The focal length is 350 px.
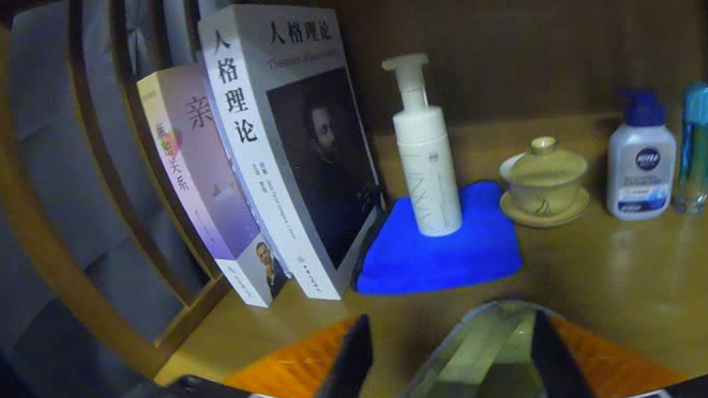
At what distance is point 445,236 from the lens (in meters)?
0.292

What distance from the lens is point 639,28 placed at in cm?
21.9

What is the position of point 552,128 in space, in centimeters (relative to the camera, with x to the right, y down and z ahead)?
(20.2, -8.5, 31.6)

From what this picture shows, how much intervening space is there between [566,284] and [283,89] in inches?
10.39

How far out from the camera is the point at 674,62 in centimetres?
21.8

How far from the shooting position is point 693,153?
0.193 m

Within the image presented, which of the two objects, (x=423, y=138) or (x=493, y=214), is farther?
(x=493, y=214)

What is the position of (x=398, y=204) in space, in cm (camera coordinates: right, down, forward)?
(4.8, 0.7, 37.3)

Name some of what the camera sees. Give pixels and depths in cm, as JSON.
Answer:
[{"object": "blue cap", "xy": [699, 105], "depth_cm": 16.7}, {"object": "saucer", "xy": [545, 222], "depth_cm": 27.4}, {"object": "white pump bottle", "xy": [422, 155], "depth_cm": 27.5}, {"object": "countertop", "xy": [682, 288], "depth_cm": 15.9}, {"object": "slim blue tube", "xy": [698, 148], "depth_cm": 18.6}, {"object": "blue cloth", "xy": [439, 245], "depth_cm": 28.1}]

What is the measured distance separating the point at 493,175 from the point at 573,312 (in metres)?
0.215

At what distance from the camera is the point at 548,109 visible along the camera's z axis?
307 millimetres

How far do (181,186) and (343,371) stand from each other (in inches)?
8.15

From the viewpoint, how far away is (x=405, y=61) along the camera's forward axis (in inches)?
9.83

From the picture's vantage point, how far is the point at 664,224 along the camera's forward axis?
0.224 meters

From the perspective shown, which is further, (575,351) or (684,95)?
(684,95)

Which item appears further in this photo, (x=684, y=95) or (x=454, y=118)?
(x=454, y=118)

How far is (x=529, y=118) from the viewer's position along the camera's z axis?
32.0cm

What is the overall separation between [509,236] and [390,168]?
18.2cm
